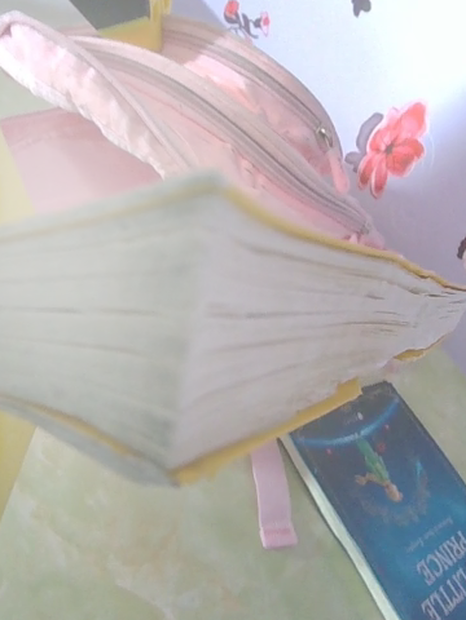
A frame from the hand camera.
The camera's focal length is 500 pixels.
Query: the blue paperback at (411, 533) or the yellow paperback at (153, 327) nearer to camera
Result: I'd say the yellow paperback.
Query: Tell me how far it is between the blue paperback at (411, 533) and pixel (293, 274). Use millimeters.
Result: Straight line: 377 mm.
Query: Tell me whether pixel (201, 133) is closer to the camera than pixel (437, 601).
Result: yes
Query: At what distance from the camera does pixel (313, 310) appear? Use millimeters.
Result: Approximately 64 mm.
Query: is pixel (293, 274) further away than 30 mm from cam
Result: yes
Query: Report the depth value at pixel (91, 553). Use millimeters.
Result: That's 292 mm.
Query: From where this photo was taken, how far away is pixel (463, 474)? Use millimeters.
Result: It's about 448 mm away.
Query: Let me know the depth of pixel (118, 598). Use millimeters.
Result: It's 282 mm away.
